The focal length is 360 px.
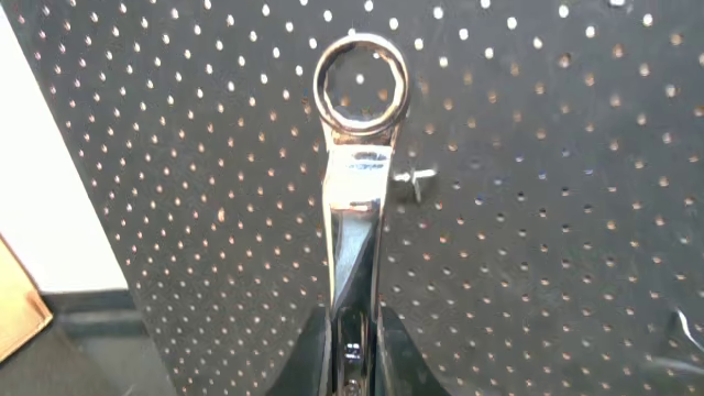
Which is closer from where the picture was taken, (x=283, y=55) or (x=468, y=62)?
(x=468, y=62)

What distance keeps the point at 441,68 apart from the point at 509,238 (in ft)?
0.390

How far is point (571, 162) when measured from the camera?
21.2 cm

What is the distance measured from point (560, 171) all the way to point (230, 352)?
312 mm

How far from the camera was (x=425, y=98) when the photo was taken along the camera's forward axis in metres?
0.218

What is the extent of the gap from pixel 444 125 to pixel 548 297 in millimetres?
141

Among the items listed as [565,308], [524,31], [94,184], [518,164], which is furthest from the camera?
[94,184]

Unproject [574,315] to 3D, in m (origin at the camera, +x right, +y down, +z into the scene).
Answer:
(0.161, 0.081, 0.246)

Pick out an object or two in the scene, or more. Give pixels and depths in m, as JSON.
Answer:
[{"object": "black pegboard", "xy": [550, 220], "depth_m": 0.227}, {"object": "small metal hook", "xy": [416, 179], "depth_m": 0.237}]

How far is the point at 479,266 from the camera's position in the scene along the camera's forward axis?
0.817 feet

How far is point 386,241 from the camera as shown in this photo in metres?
0.258

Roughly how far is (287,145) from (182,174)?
9.3 cm

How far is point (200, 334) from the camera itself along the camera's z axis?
0.335 meters

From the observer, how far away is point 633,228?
21.8 cm

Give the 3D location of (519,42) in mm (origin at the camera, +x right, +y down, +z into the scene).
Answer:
(98, -87, 197)

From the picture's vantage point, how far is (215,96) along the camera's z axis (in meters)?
0.248

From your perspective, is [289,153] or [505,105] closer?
[505,105]

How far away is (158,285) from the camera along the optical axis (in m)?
0.324
